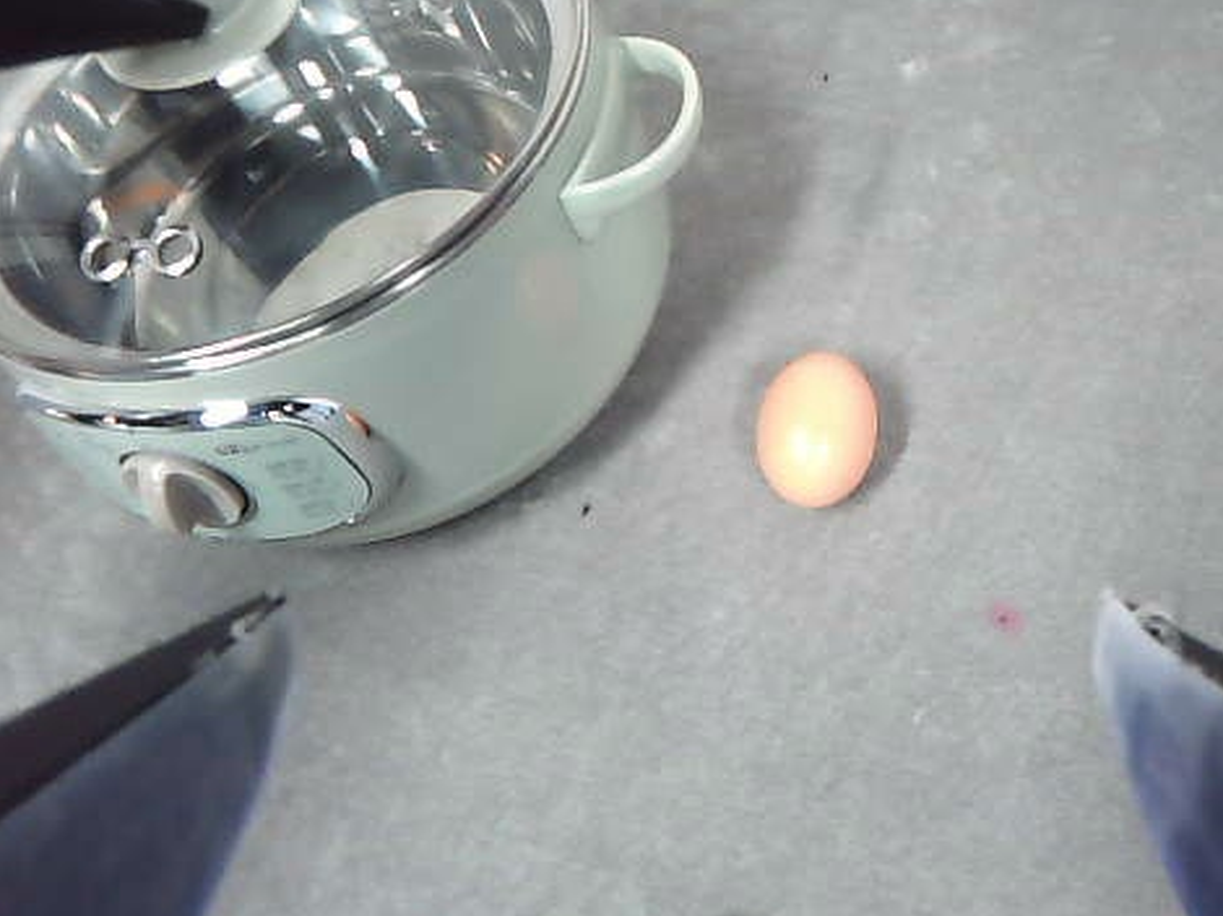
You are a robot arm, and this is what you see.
The lid near <167, 209> lies at roughly 18.7 inches from the camera.
The pot near <305, 266> has a depth from the camera of 19.8 inches.
To fit around the egg near <815, 430>, the fingers should spread 1.6 inches.
From the viewpoint of this photo, the round knob near <186, 495> is 14.7 inches away.
